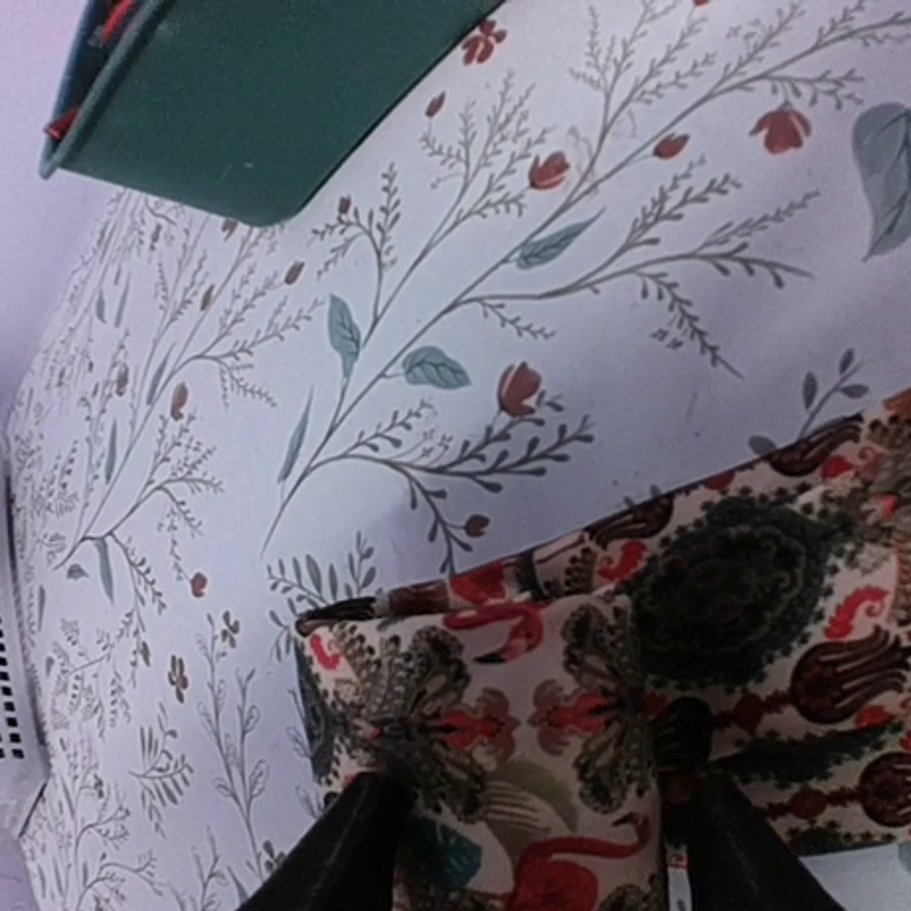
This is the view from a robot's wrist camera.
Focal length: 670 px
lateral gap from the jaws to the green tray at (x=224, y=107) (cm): 8.8 left
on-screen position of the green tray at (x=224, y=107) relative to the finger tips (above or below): above
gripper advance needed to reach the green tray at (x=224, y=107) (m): 0.118
